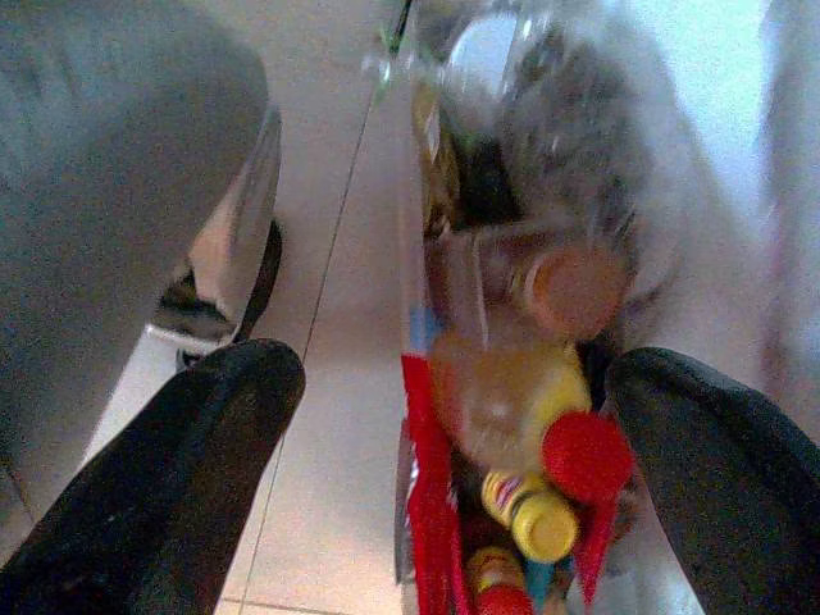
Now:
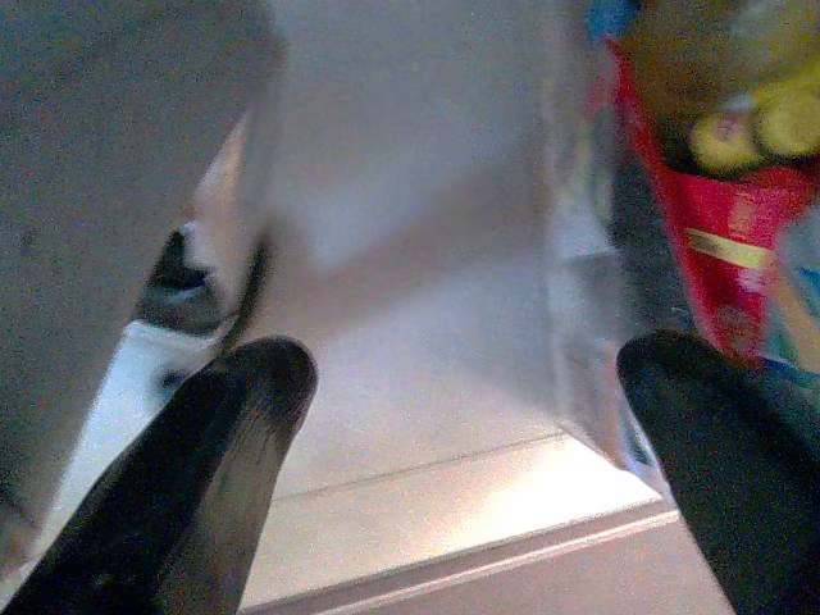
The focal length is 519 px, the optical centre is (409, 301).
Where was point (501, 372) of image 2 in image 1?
hidden
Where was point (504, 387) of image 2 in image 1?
hidden
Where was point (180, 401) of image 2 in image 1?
on the gripper
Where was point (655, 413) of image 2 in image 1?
on the gripper
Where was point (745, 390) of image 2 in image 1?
on the gripper
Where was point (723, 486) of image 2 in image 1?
on the gripper
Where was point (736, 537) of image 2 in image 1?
on the gripper
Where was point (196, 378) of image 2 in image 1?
on the gripper
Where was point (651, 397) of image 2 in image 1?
on the gripper
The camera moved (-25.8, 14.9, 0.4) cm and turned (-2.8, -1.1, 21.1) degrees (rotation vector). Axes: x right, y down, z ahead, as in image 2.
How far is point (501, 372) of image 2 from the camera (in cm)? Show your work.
Same point in image 1: hidden, so can't triangulate
Depth by eye ≈ 60.0 cm
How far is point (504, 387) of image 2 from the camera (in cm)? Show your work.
Same point in image 1: hidden, so can't triangulate
Depth by eye ≈ 60.1 cm
